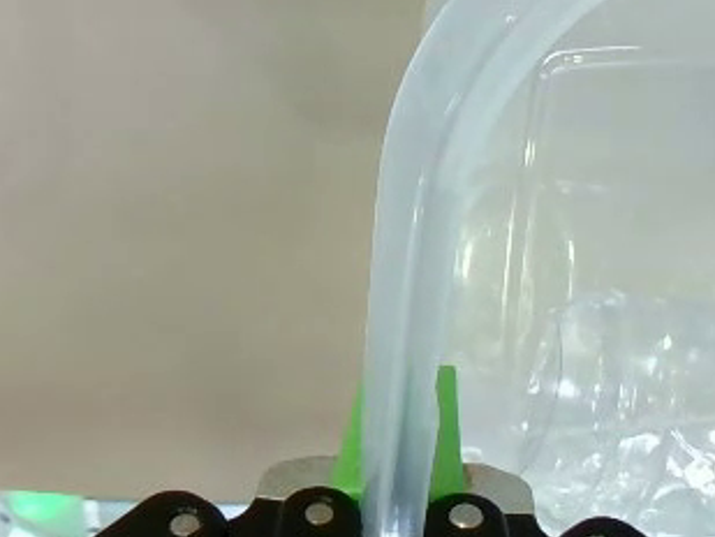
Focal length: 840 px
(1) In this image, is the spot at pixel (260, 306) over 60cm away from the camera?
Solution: no
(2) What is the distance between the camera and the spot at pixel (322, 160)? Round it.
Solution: Maybe 0.33m.
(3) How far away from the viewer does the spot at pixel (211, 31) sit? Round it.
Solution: Depth: 0.31m.
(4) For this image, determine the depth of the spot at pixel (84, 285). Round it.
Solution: 0.35m.
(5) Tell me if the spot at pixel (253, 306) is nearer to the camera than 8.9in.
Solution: no
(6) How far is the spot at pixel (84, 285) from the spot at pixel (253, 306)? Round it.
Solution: Close to 0.07m.
